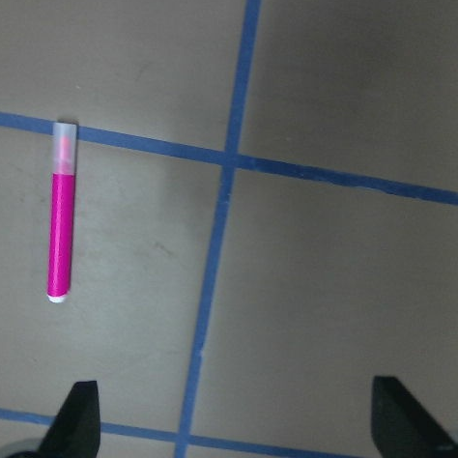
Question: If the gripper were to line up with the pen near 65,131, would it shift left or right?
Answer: left

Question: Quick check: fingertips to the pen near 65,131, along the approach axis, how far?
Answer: 16.9 centimeters

